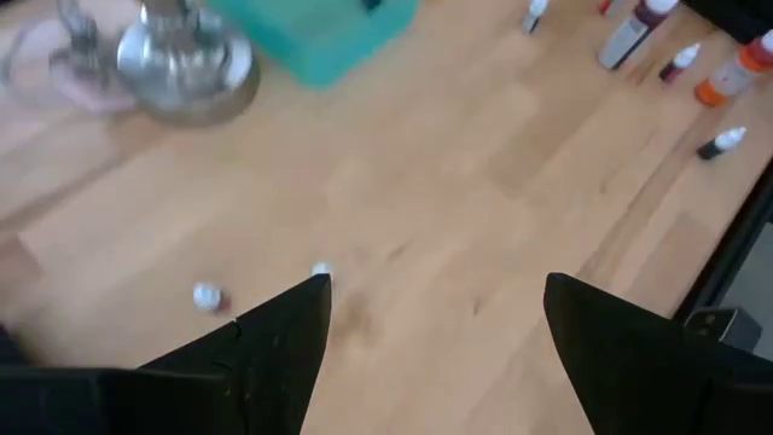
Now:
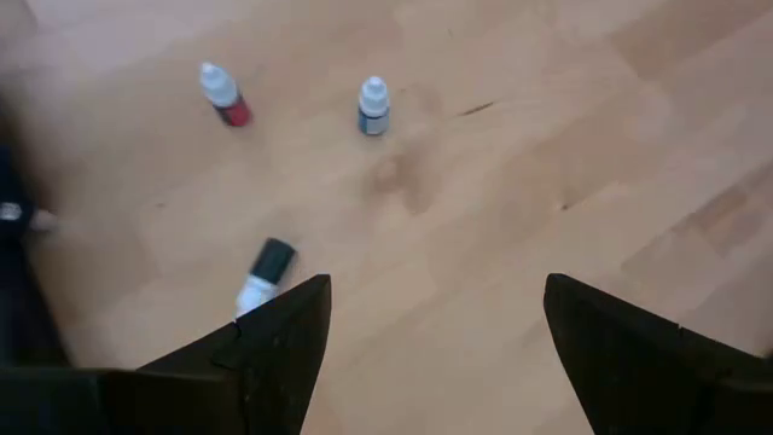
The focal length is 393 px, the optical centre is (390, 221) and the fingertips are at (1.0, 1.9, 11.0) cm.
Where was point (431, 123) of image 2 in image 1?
[366, 271]
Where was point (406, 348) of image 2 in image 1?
out of view
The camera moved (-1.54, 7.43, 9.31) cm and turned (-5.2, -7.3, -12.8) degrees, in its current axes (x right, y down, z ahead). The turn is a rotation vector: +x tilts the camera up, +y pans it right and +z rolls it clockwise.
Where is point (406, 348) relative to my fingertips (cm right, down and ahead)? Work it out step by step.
Match in image 1: out of view, so can't triangulate
Estimated depth ≈ 22.5 cm
Right of the camera = (x - centre x) × depth / focal length = (406 - 390) × 22.5 / 393 = 0.9 cm
Down from the camera = (y - centre y) × depth / focal length = (348 - 221) × 22.5 / 393 = 7.3 cm
Offset = (right, down, depth) - fingertips = (0.9, 7.3, 22.5) - (1.0, 1.9, 11.0) = (-0.1, 5.4, 11.5) cm
Between the fingers? no
